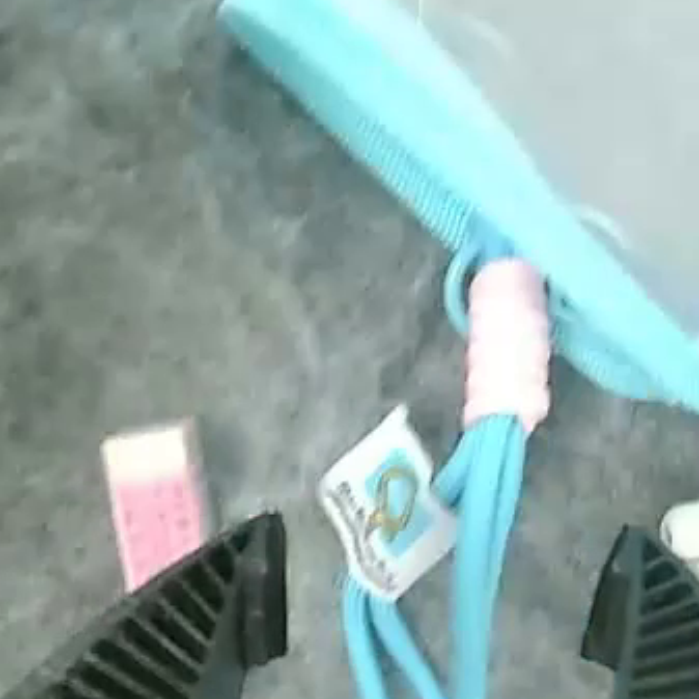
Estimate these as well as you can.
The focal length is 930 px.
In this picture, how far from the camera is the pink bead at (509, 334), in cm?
I'd say 17.5 centimeters.

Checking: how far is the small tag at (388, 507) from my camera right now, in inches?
7.6 inches from the camera.

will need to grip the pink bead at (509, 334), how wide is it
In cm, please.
I'd put it at 1.6 centimeters.

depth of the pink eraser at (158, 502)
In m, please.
0.177 meters from the camera.

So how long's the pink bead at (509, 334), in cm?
3.0 centimeters, roughly.

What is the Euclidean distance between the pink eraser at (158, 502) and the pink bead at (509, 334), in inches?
Best guess: 2.9 inches.

